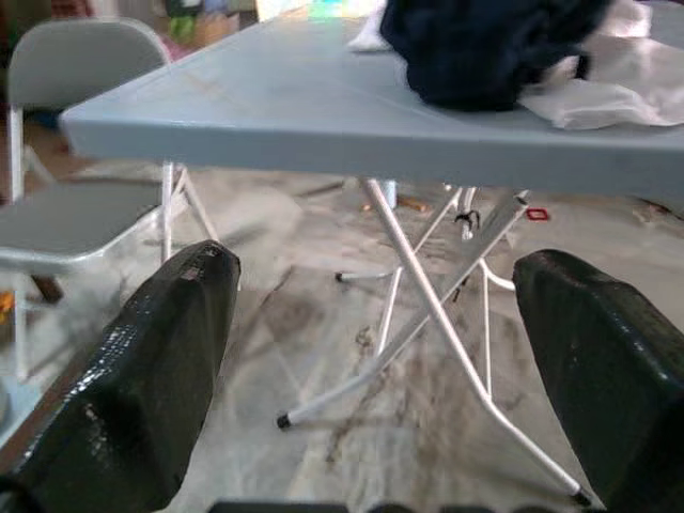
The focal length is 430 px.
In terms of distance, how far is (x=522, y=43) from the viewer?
1.127 ft

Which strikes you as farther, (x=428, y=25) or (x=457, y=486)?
(x=457, y=486)

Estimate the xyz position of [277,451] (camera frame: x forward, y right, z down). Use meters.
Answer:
(0.911, -0.137, 0.411)

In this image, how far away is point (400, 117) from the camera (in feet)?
1.251

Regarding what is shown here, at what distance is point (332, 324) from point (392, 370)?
22.2 cm

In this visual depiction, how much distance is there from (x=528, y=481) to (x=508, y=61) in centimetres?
79.6

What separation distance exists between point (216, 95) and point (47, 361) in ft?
3.457

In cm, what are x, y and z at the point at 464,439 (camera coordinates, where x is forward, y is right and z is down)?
(90.2, 25.5, 38.2)

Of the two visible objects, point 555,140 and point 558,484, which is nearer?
point 555,140

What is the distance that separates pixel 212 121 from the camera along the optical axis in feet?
1.317

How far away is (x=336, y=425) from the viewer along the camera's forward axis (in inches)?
37.26

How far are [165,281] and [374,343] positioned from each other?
1.070 meters

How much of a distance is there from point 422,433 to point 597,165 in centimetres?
73.4

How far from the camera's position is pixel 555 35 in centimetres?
36.7

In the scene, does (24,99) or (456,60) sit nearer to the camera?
(456,60)

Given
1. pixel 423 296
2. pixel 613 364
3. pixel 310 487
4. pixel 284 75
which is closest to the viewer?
pixel 613 364

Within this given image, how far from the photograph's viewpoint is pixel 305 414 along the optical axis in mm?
940

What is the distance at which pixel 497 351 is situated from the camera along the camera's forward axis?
1071 millimetres

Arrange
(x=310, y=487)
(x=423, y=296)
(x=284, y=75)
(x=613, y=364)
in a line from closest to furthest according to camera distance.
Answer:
(x=613, y=364) → (x=284, y=75) → (x=423, y=296) → (x=310, y=487)

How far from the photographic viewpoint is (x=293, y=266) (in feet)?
4.604

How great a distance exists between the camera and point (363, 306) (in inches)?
48.57

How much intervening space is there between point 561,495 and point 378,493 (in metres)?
0.340

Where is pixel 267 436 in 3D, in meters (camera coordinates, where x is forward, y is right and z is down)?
(0.938, -0.161, 0.390)
